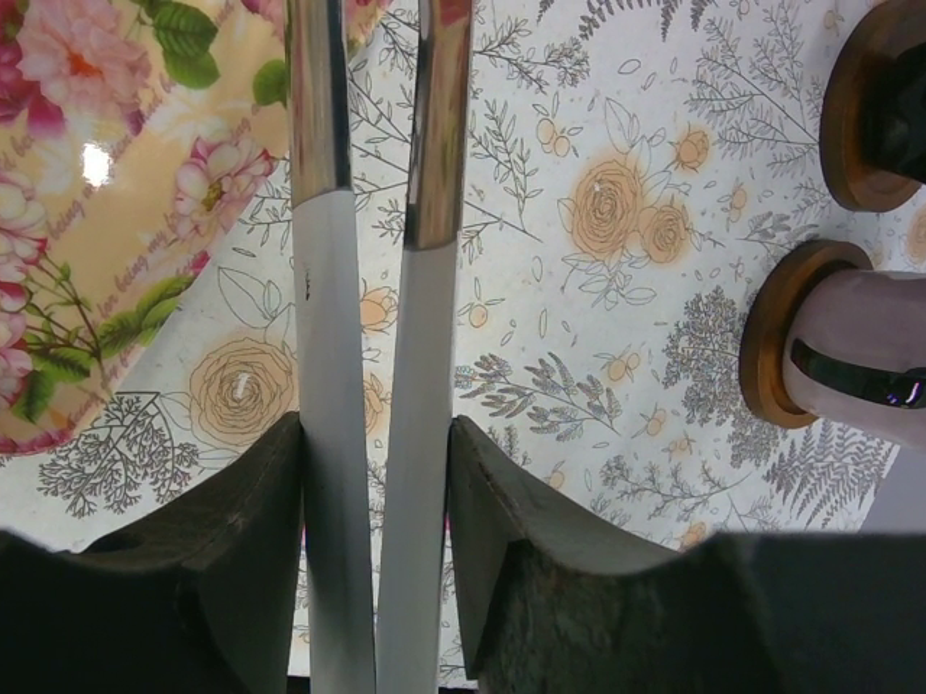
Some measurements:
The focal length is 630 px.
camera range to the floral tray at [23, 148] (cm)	16.6
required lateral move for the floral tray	left
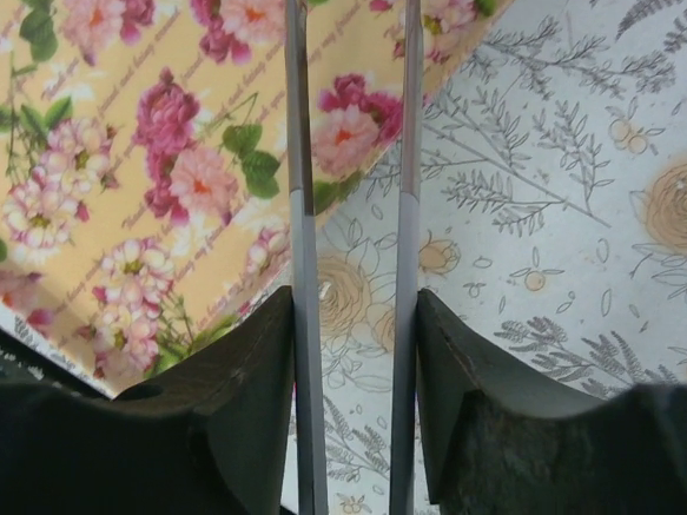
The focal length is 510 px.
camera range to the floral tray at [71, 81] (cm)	23.4
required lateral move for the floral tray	left
